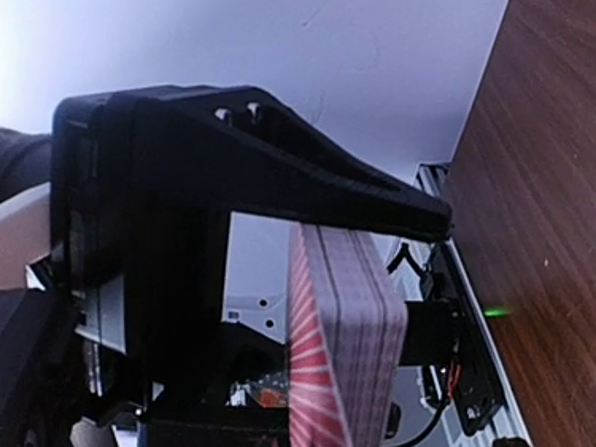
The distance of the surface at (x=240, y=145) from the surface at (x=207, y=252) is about 0.07 meters.
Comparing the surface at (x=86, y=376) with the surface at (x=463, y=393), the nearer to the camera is the surface at (x=86, y=376).
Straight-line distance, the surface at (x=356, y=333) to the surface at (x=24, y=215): 0.09 meters.
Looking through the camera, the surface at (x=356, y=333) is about 0.09 meters away.
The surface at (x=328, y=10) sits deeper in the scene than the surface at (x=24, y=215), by 0.37 meters.
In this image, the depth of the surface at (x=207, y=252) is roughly 0.18 meters.
